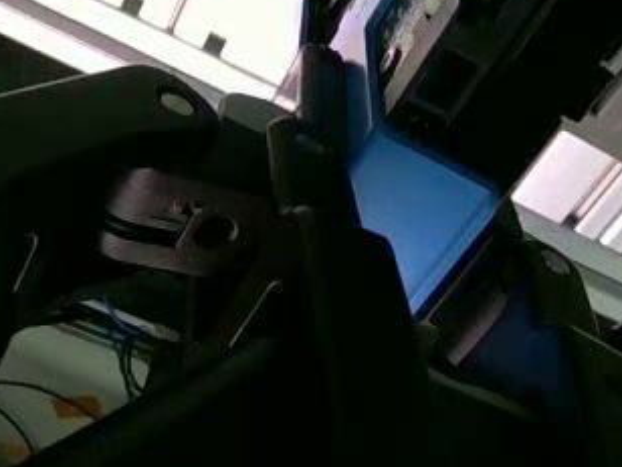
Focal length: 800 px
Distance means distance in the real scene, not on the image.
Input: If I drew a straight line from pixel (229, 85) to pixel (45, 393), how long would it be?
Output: 1.226 m
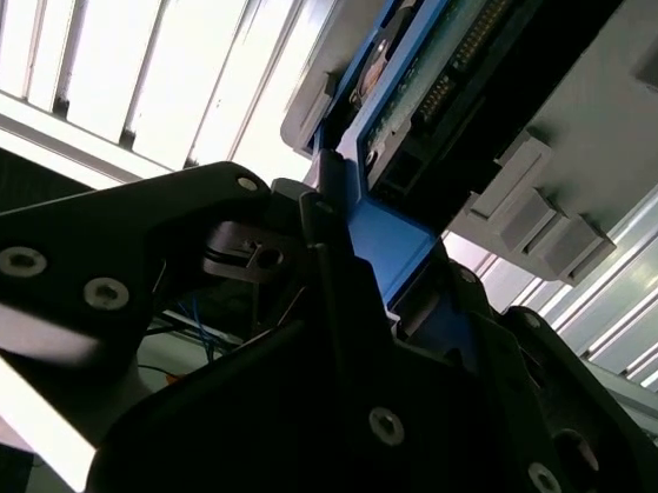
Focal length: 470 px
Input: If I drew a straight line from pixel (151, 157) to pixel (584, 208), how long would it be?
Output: 0.265 m
